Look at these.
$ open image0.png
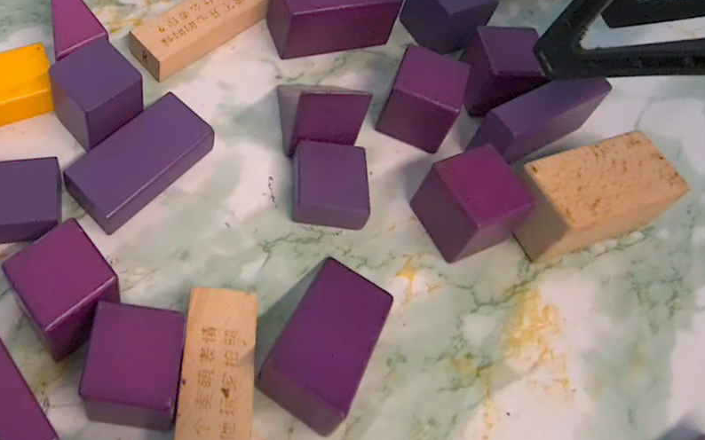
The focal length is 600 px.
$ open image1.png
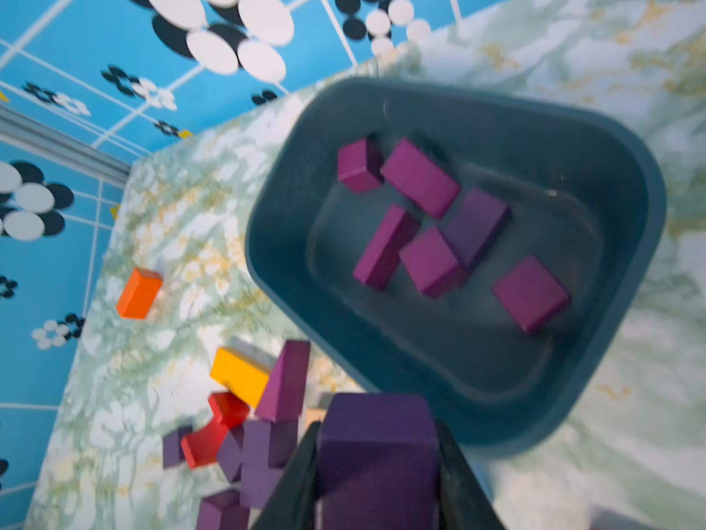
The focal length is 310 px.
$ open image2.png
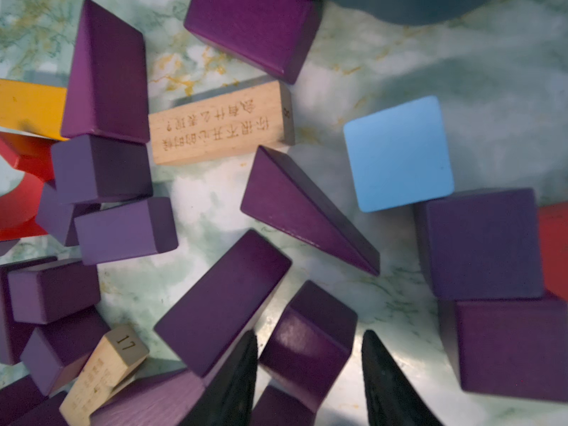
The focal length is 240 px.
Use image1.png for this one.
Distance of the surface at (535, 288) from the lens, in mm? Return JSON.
{"answer_mm": 165}
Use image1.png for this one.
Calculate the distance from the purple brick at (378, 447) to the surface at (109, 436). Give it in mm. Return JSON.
{"answer_mm": 496}
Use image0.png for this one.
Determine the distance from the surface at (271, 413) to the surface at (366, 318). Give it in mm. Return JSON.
{"answer_mm": 47}
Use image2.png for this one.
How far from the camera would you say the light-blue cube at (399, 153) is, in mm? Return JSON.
{"answer_mm": 76}
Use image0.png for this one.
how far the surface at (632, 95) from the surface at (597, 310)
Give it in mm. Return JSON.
{"answer_mm": 127}
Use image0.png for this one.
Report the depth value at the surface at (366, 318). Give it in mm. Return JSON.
{"answer_mm": 233}
